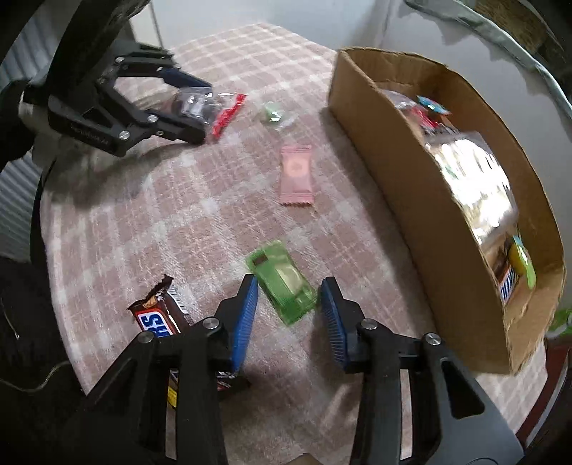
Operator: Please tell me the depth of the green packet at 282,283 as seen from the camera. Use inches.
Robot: 4.9 in
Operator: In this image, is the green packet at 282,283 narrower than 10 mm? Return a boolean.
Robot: false
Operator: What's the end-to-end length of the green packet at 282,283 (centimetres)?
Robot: 4.8 cm
